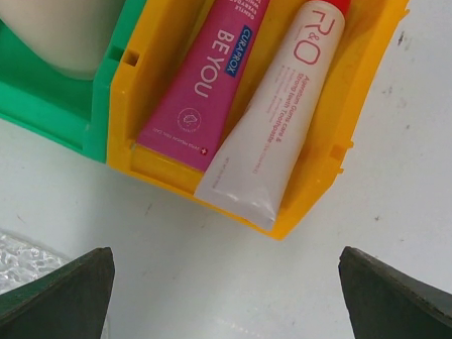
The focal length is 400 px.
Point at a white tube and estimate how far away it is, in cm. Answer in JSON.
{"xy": [245, 181], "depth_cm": 22.3}
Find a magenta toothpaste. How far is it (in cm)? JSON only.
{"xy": [185, 127], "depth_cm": 22.7}
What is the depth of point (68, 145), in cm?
24.3
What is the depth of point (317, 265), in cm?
28.0
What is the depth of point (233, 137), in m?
0.226
